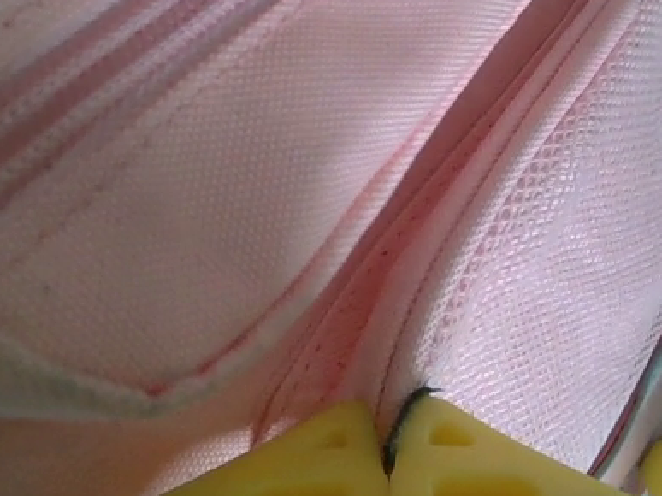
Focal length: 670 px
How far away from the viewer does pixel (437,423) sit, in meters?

0.084 m

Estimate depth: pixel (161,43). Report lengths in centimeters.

7.0 cm

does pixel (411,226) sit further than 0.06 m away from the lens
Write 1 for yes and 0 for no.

1

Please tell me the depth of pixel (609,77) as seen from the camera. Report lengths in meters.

0.110 m

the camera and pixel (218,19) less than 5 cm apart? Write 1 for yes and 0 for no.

0

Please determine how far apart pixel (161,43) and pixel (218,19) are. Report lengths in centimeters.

0.7 cm

